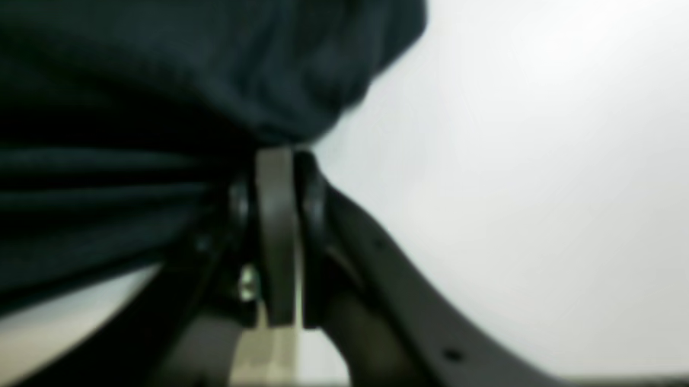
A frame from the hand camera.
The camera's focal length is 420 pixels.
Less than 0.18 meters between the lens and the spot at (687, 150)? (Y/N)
Y
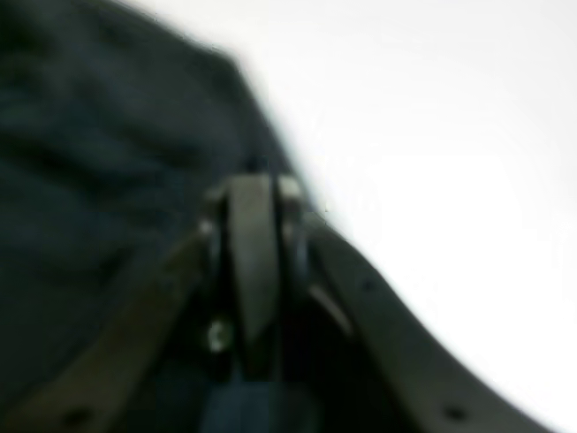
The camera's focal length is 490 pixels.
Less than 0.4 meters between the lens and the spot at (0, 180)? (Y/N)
Y
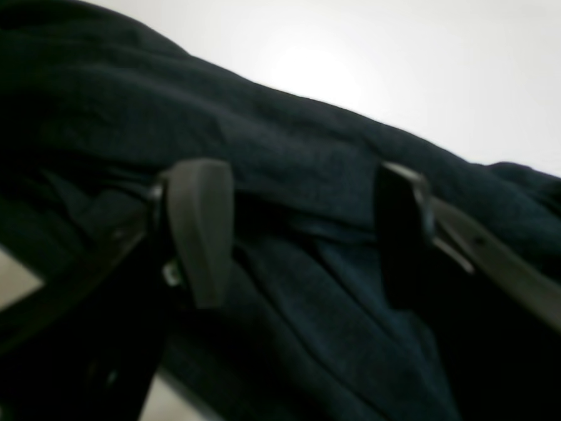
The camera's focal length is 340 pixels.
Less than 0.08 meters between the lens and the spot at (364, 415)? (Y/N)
N
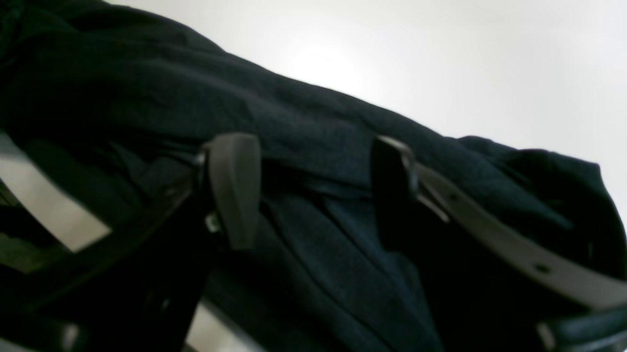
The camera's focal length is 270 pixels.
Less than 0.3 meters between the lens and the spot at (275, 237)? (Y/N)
Y
